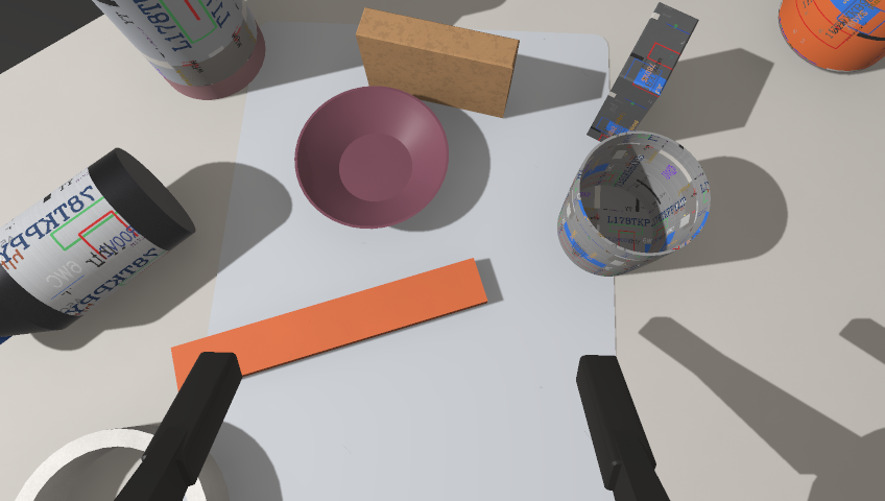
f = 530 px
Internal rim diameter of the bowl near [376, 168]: 0.079 m
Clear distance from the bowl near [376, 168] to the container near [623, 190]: 0.063 m
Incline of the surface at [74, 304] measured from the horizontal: 79°
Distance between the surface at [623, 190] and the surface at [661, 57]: 0.073 m
